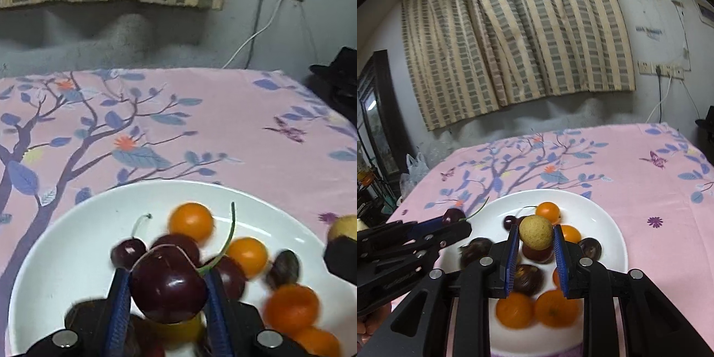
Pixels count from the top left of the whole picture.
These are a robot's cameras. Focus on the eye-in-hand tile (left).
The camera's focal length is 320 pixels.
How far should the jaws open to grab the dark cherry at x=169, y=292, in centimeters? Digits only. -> 2.5
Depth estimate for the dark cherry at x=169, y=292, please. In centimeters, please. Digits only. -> 10.5
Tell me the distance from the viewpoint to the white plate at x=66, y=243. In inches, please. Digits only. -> 9.4
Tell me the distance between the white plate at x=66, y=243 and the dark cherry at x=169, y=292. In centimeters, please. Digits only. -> 15.5
